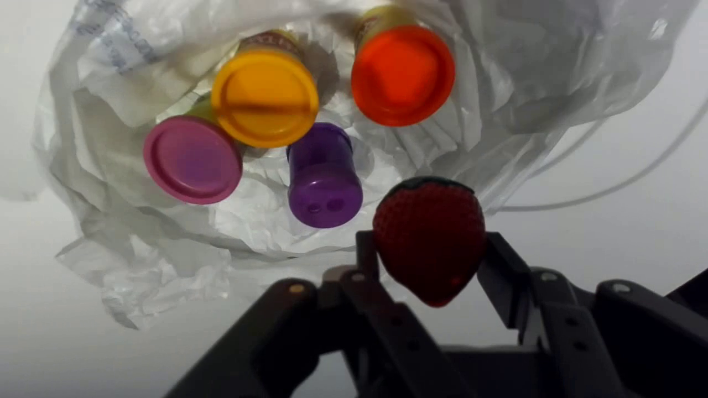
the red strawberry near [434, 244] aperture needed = 4.5 centimetres
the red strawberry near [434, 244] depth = 15.3 centimetres
